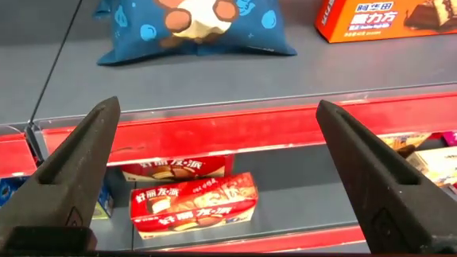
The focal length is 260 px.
Operator: From the orange box, how far is the red carton?
[A] 19.3 centimetres [B] 40.3 centimetres
Robot: [B] 40.3 centimetres
Operator: Along whichever side is longest, how long is the red carton?
[A] 2.2 centimetres [B] 4.8 centimetres [C] 10.6 centimetres [D] 23.2 centimetres
Robot: [D] 23.2 centimetres
Operator: What depth would a depth sensor at the camera report for the orange box?
[A] 26.0 centimetres [B] 53.7 centimetres [C] 12.6 centimetres
Robot: [A] 26.0 centimetres
Operator: What is the depth value of the red carton?
[A] 123.6 centimetres [B] 76.4 centimetres [C] 47.2 centimetres [D] 29.2 centimetres
Robot: [C] 47.2 centimetres
